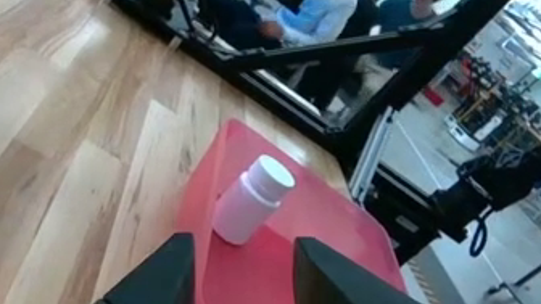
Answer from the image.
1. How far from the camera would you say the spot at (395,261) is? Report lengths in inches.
It's 17.9 inches away.
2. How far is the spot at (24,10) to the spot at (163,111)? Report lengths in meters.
Around 0.175 meters, point to point.
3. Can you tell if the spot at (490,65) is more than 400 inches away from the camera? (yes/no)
No
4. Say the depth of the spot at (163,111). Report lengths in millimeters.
The camera is 548 millimeters from the spot at (163,111).
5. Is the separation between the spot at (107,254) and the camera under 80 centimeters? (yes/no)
Yes
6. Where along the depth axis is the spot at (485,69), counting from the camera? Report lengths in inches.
It's 174.8 inches away.
